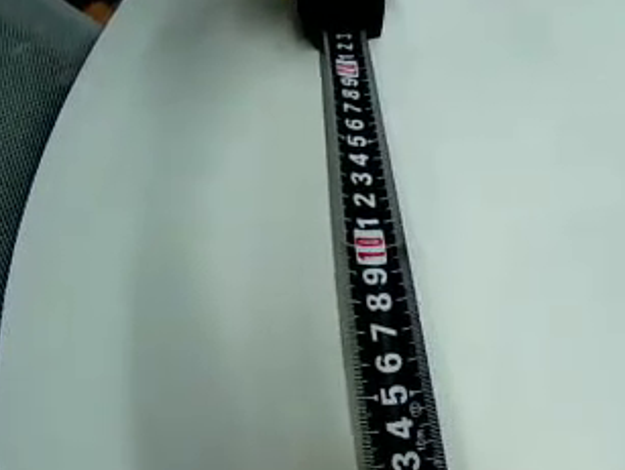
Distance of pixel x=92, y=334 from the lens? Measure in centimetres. ~17.1cm
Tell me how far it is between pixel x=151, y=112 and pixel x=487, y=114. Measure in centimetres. ~17.9cm
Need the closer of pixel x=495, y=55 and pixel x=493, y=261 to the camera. Pixel x=493, y=261
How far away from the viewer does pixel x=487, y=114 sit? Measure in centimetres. ~17.3cm
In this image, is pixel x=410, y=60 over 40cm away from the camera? No
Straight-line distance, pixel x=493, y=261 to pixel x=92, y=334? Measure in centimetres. ~16.9cm
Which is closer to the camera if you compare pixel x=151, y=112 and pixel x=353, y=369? Pixel x=353, y=369
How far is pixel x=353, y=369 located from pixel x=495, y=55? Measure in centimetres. ~16.7cm
